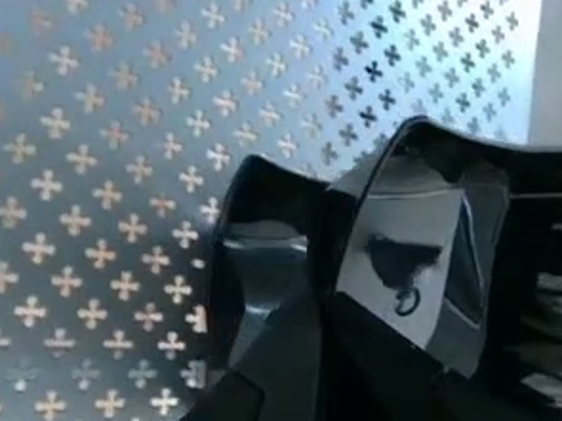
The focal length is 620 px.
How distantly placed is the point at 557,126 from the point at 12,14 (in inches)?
77.78

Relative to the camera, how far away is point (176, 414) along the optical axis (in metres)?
0.177

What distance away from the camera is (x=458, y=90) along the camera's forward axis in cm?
24.3

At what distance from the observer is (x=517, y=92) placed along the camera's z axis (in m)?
0.262

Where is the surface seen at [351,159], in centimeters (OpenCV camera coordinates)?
(2.4, -1.7, 21.3)

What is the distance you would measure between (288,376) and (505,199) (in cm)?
9.1

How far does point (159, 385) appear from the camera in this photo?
17.4cm

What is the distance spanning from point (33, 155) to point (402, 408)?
12.0 cm

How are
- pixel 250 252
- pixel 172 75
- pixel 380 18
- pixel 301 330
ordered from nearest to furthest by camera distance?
pixel 301 330, pixel 250 252, pixel 172 75, pixel 380 18

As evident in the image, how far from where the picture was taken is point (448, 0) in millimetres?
239

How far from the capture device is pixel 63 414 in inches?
6.25

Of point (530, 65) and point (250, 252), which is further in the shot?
point (530, 65)

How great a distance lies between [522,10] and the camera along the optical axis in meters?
0.263

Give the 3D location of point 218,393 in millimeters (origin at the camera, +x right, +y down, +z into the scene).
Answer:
(-7, 20, 69)

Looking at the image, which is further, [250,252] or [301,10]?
[301,10]

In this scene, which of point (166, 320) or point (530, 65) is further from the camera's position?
point (530, 65)

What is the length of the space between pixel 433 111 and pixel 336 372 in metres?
0.165

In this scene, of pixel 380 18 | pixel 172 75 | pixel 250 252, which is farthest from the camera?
pixel 380 18

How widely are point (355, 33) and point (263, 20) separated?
0.122 feet

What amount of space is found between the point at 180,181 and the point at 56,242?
3.8 centimetres

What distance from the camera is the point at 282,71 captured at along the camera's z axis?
0.197m

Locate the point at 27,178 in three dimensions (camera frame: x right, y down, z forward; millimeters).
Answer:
(-63, -8, 153)

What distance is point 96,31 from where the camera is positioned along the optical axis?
0.162 meters
